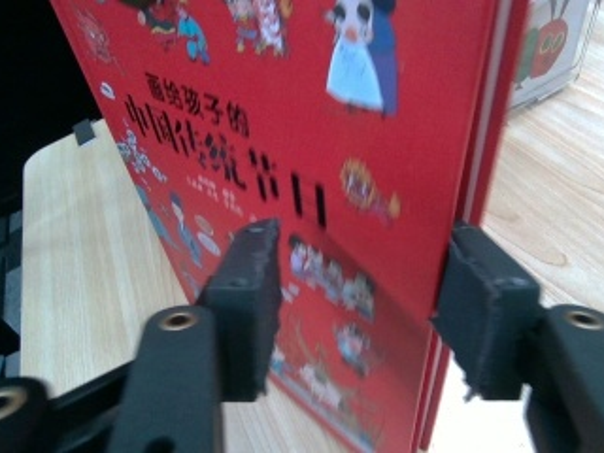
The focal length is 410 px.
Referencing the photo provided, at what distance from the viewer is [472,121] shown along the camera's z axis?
2.65 inches

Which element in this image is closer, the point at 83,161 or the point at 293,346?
the point at 293,346

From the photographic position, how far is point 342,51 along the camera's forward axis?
0.253 ft

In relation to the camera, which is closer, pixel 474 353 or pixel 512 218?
pixel 474 353

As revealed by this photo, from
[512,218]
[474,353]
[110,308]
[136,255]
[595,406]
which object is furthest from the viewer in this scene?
[136,255]

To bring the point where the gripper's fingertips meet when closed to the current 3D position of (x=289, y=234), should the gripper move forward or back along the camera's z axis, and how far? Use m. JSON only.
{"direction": "forward", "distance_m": 0.029}

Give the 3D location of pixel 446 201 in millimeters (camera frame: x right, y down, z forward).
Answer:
(28, -5, 78)

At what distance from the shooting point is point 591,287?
228 millimetres

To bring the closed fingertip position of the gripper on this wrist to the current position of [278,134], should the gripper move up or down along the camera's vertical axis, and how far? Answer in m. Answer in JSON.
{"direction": "up", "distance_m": 0.030}

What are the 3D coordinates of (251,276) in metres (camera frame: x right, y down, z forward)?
(-0.009, 0.009, 0.072)

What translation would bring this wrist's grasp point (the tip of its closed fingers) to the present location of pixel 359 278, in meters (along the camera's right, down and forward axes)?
(0.002, 0.008, 0.002)

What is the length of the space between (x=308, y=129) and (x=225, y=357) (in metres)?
0.052

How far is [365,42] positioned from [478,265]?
45mm

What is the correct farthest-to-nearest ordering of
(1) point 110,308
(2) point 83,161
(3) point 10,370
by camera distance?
(2) point 83,161 > (3) point 10,370 > (1) point 110,308

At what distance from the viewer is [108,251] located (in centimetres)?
35.2

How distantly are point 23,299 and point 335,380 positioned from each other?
293 millimetres

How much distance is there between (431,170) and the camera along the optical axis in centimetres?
7.6

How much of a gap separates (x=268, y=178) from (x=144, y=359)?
0.077 meters

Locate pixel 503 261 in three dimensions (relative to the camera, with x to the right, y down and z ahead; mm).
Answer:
(37, 6, 73)

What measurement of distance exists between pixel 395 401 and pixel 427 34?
0.413ft

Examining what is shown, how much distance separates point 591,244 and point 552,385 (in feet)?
0.752

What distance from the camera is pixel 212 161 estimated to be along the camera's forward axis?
164 millimetres

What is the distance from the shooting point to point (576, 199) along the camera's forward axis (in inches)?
10.43

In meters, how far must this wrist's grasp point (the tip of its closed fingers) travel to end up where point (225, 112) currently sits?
0.057

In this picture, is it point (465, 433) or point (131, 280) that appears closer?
point (465, 433)

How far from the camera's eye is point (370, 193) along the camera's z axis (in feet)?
0.295

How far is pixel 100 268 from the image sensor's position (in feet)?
1.120
